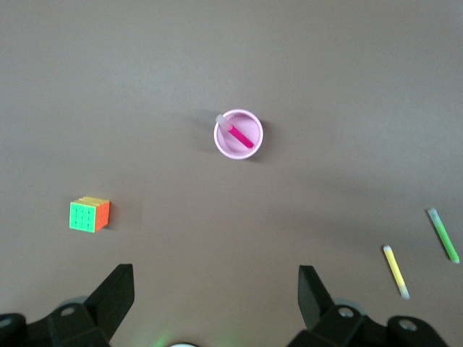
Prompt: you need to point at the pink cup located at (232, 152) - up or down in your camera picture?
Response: Up

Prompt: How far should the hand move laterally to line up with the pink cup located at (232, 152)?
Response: 0.7 cm right

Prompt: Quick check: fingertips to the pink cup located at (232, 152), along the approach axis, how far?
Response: 41.1 cm

